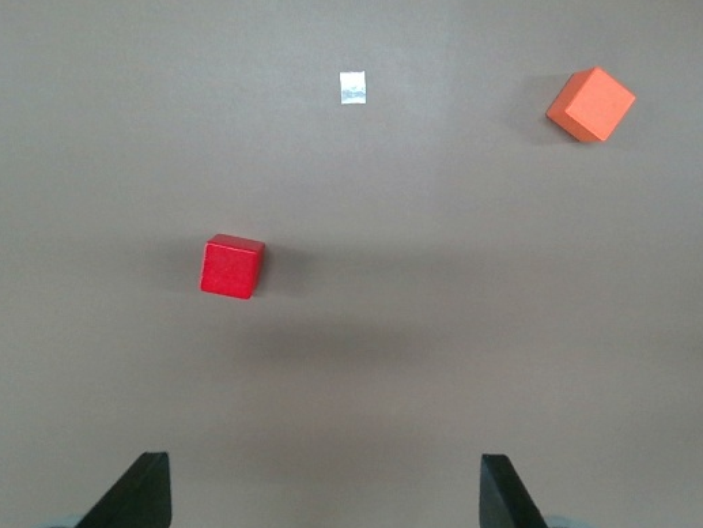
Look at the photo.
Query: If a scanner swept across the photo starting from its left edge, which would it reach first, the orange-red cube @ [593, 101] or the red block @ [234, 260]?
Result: The red block
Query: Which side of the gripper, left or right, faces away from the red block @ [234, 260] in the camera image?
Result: Right
